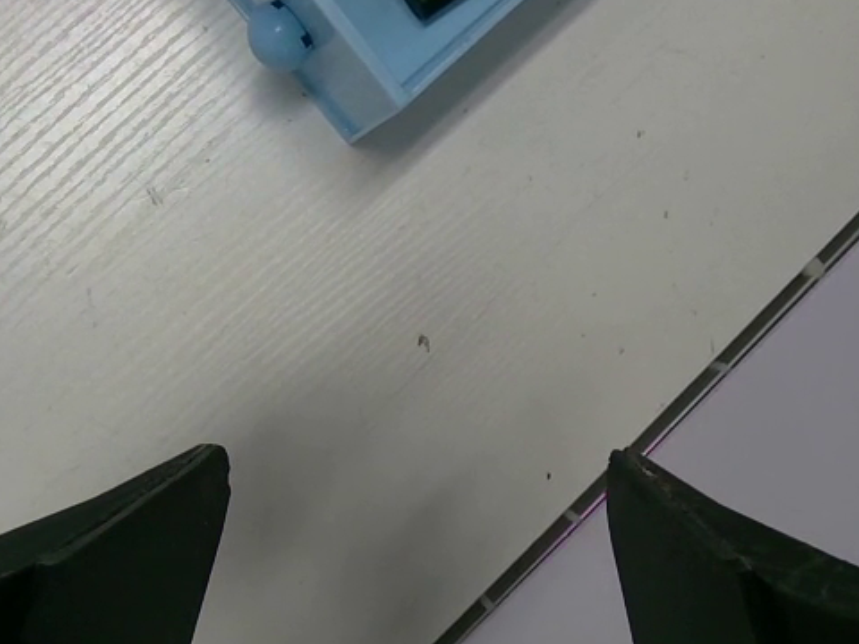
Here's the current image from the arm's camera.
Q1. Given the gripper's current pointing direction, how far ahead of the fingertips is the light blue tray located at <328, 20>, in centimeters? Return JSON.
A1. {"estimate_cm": 9.7}

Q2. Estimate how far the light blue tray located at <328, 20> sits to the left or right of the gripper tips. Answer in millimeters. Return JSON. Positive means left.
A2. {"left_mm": 23}

